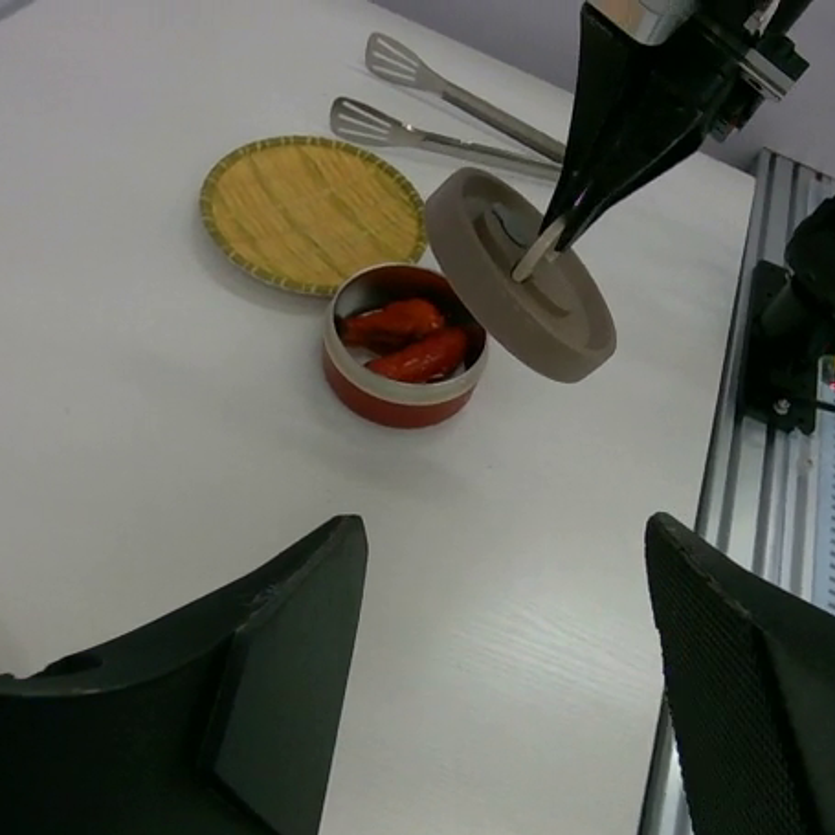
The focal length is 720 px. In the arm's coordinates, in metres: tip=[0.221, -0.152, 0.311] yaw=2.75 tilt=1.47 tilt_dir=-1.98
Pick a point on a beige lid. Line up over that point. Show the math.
Beige lid: pixel (551, 320)
Spot straight below the gripper: (389, 773)
Offset right in the image ≈ 0.042 m
Offset up in the image ≈ 0.156 m
Image right, in the arm's axes = (cos(yaw), sin(yaw)) = (cos(2.75), sin(2.75)) = (-0.924, 0.382)
Image up, in the arm's axes = (-sin(yaw), cos(yaw)) = (-0.382, -0.924)
Move = offset right × image right + offset up × image up = 0.042 × (-0.924, 0.382) + 0.156 × (-0.382, -0.924) = (-0.098, -0.128) m
Goal = tip + move = (0.221, -0.152) + (-0.098, -0.128) = (0.123, -0.280) m
Length of the move = √((-0.098)² + (-0.128)²) = 0.161 m
Lined up before moving (within 0.02 m)? 0.161 ≥ 0.02, so no
